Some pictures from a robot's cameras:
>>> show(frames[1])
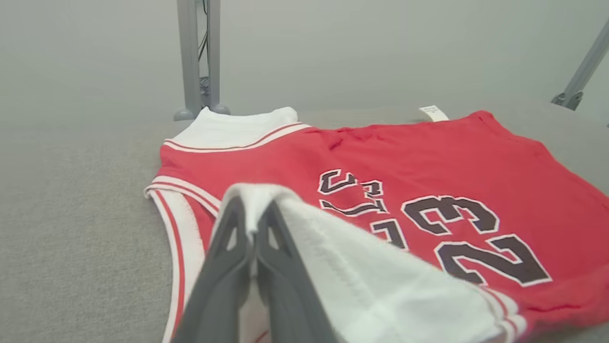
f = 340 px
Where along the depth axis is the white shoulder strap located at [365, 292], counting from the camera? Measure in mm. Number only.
110
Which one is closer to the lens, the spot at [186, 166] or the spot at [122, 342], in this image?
spot at [122, 342]
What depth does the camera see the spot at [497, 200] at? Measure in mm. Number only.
322
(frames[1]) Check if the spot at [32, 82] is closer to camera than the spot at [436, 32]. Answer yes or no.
Yes.
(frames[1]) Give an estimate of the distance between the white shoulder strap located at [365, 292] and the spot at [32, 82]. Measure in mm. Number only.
662
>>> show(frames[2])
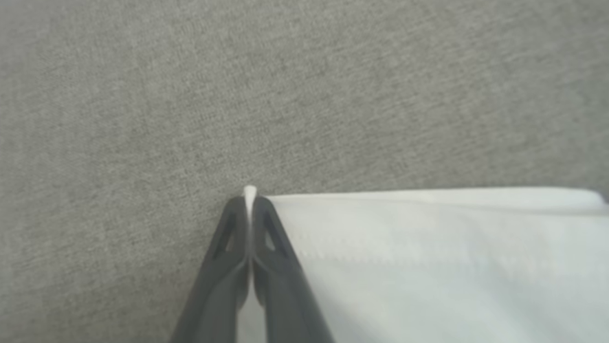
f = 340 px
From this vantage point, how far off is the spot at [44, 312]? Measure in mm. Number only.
77
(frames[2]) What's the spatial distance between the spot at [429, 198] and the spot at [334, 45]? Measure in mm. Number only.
51
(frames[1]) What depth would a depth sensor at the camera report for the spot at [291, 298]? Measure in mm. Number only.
68
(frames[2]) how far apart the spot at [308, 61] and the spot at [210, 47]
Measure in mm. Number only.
29
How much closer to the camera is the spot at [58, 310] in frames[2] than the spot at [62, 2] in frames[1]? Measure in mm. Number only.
396
